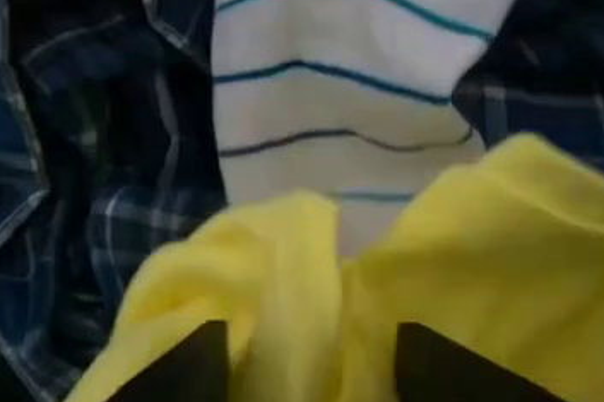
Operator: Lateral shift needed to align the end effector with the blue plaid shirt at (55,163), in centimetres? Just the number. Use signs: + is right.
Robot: -8.2
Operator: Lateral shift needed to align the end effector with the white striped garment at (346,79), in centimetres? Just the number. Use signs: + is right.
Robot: +1.1
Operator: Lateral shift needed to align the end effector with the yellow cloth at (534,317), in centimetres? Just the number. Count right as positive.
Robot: +4.3
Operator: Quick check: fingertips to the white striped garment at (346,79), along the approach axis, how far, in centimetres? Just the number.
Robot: 5.3
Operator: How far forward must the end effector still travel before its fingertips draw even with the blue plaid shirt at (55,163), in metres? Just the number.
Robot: 0.091
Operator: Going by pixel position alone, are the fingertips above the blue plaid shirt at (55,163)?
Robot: no
